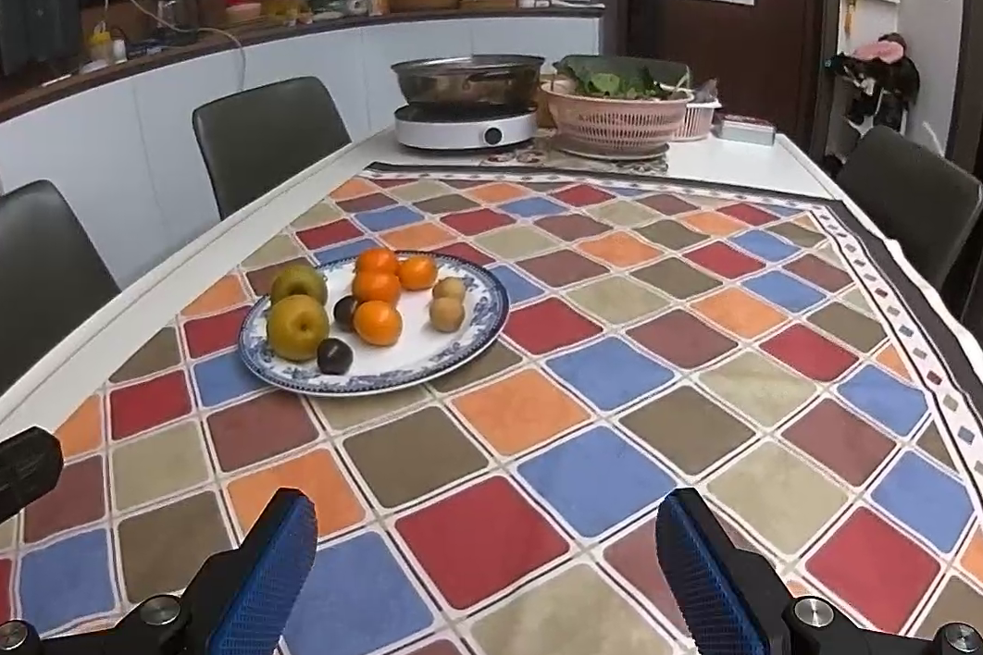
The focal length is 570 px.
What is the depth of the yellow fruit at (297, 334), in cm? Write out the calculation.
True size ≈ 4.9 cm
Edge pixels: (297, 294), (297, 362)
Size in the image = 362 − 294 = 68 px
Distance = focal length × true size ÷ size in the image = 570 × 4.9 ÷ 68 = 41.1 cm
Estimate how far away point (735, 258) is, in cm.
54.4
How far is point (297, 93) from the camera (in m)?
1.05
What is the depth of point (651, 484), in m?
0.30
